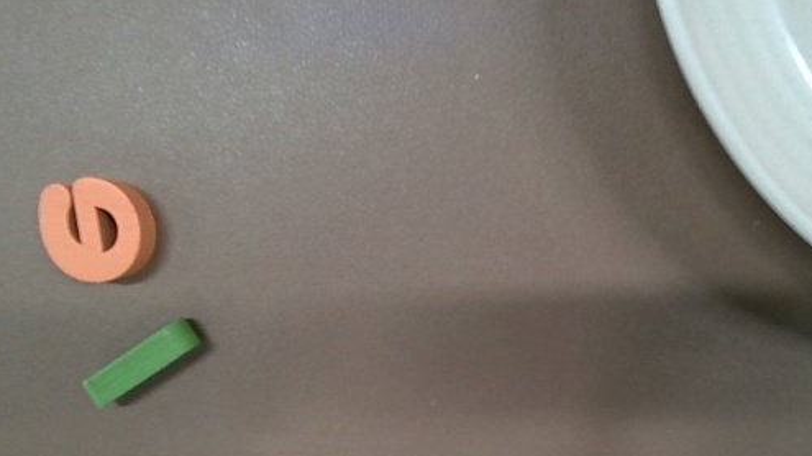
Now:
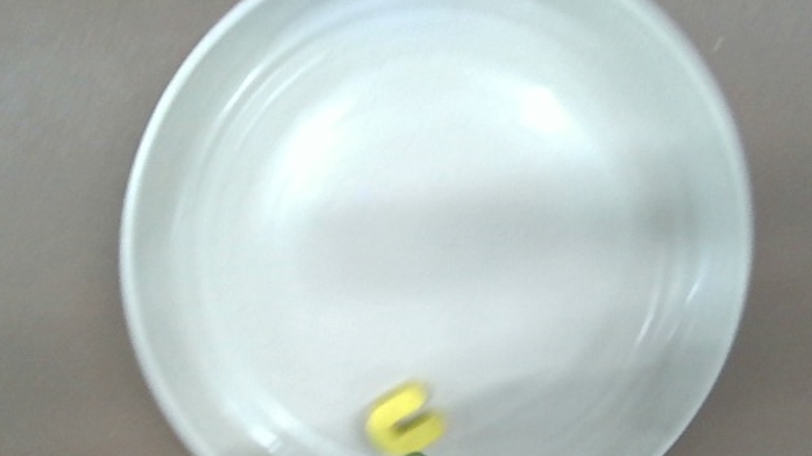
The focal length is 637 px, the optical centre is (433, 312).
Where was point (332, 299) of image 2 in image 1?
out of view
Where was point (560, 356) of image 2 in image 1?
out of view
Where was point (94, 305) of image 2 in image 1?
out of view
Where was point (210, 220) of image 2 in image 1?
out of view
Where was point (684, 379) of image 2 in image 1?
out of view
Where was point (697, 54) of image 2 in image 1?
out of view
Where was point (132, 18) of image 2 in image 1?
out of view
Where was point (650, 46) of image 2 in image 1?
out of view
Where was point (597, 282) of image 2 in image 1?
out of view
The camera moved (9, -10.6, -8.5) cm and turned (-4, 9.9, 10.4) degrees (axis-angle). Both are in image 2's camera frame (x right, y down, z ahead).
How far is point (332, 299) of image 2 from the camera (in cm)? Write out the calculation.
Same point in image 1: out of view, so can't triangulate
Depth by eye ≈ 21.8 cm
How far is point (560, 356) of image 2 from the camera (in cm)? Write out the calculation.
Same point in image 1: out of view, so can't triangulate
Depth by eye ≈ 23.3 cm
